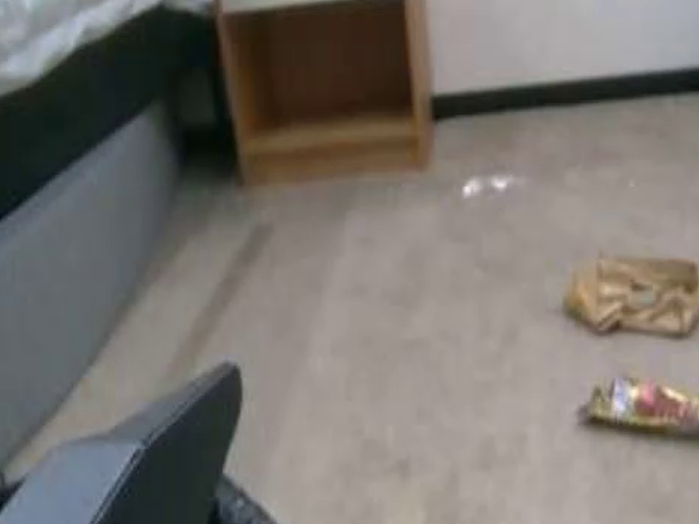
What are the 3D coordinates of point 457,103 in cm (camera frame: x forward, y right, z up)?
(190.3, 28.3, 30.3)

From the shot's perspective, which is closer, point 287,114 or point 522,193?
point 522,193

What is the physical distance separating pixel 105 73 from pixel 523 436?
0.851 metres

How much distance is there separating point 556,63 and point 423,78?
1.248 ft

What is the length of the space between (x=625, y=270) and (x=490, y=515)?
37.4 cm

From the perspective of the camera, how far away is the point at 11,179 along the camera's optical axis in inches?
40.66

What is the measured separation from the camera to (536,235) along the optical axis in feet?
4.089

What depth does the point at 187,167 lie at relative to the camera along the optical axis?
6.179 feet

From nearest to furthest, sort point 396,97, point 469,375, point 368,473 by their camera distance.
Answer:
point 368,473 → point 469,375 → point 396,97

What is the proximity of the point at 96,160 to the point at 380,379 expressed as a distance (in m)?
0.568

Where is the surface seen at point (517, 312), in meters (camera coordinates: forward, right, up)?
(1.040, 0.244, -0.054)

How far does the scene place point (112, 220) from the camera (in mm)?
1264

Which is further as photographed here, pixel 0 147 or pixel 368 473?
pixel 0 147

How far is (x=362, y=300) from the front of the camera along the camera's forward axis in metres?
1.156

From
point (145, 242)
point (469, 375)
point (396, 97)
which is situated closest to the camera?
point (469, 375)

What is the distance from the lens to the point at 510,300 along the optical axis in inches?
42.12

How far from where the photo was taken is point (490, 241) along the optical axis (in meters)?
1.256

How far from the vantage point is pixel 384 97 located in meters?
1.819

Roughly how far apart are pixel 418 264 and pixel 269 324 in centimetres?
25.7

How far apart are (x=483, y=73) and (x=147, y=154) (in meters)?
0.844

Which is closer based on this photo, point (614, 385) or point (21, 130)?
point (614, 385)

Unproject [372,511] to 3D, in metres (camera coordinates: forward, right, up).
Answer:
(0.752, 0.025, -0.193)

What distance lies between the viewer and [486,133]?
1764 mm
